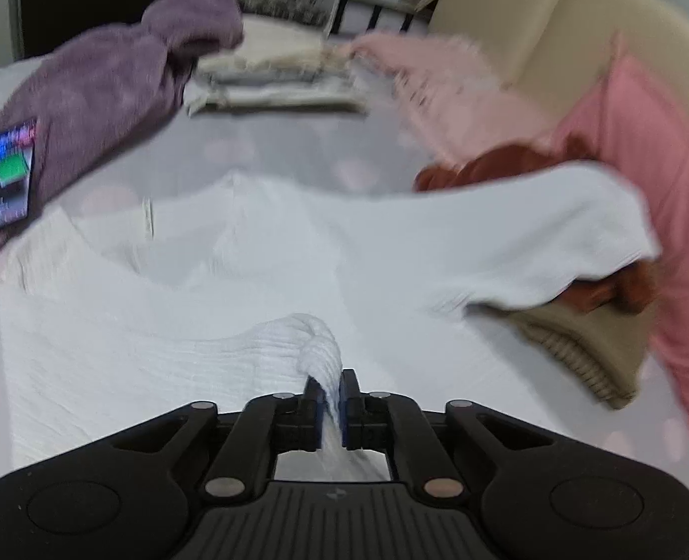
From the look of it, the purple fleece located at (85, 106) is 36.1 centimeters from the camera.
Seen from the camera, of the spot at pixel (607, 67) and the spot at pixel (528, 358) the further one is the spot at pixel (607, 67).
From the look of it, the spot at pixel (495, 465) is 6.3 centimeters from the camera.
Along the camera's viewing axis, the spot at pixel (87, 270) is 30.1 centimeters out.
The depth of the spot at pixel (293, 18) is 64.5 centimeters.
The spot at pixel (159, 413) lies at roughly 24.3 centimeters from the camera.
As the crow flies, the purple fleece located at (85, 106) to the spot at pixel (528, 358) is 63.0 centimeters.
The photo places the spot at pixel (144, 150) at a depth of 43.5 centimeters.
